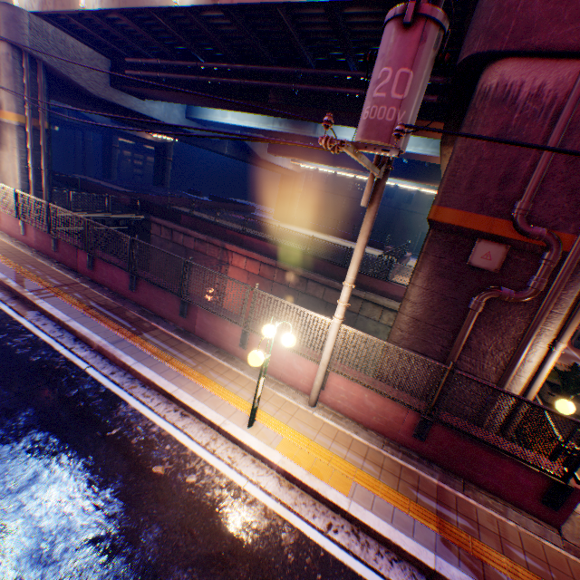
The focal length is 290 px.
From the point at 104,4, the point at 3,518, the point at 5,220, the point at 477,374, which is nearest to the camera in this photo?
the point at 3,518

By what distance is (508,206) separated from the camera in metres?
5.90

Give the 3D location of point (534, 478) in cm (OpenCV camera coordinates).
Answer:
(450, 348, 534)

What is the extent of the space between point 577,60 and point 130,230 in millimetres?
27710

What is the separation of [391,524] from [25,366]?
26.1 feet

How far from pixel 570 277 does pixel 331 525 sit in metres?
6.44

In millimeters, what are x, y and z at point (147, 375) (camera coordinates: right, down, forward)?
(-3295, 1977, 6695)

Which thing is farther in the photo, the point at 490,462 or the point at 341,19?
the point at 341,19

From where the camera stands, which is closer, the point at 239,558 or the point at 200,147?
the point at 239,558

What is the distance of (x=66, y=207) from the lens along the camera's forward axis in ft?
64.5

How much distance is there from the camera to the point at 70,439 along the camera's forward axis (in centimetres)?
508

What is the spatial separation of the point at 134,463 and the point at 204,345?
3626mm

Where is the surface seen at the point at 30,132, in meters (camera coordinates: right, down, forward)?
(-12.67, -7.67, 14.15)

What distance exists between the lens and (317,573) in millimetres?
4094

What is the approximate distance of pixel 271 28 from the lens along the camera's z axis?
9742mm

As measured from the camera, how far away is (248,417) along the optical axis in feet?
20.4

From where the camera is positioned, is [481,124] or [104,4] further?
[104,4]

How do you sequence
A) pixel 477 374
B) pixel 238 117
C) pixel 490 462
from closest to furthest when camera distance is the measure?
pixel 490 462 < pixel 477 374 < pixel 238 117

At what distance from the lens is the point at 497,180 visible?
233 inches

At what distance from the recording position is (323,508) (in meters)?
4.94

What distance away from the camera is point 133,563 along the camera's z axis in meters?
3.75

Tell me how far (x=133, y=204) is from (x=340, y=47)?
70.4 feet

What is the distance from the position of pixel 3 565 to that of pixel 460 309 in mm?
8540
